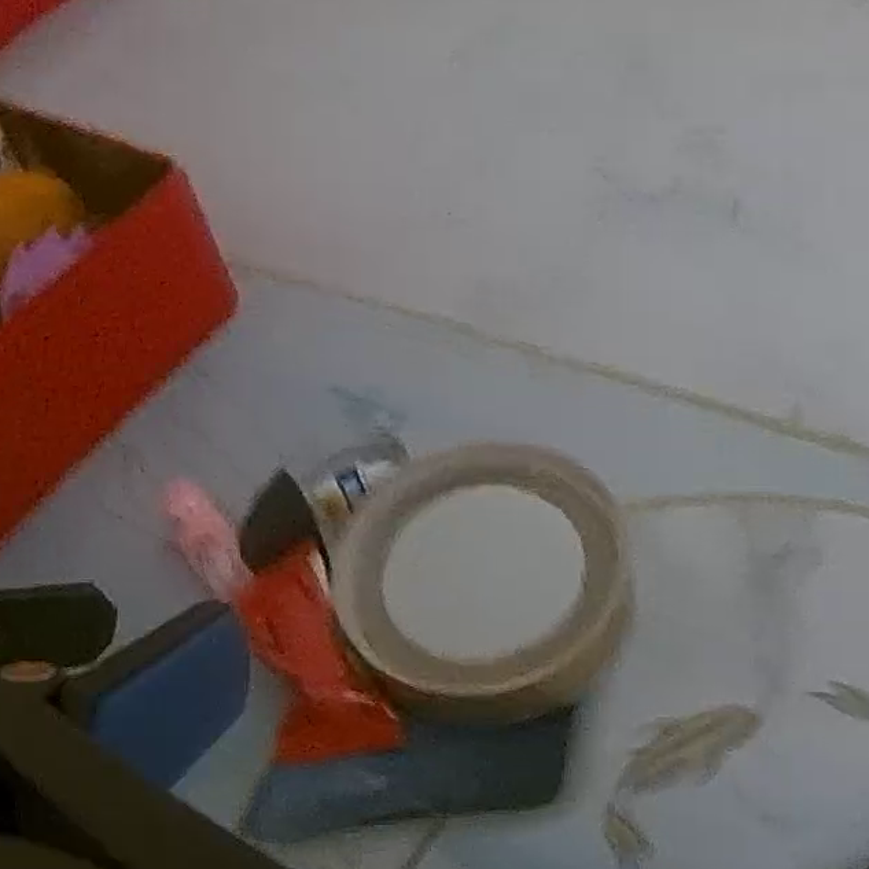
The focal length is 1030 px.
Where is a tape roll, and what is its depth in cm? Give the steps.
Pixel: (479, 577)
Edge pixels: (334, 583), (628, 583)
Apparent size = 628 − 334 = 294 px
Physical size ≈ 7.4 cm
Depth = focal length × physical size ÷ apparent size = 1030 × 7.4 ÷ 294 = 25.9 cm
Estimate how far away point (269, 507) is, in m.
0.259
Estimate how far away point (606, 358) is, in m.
0.329
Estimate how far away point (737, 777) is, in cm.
22.9
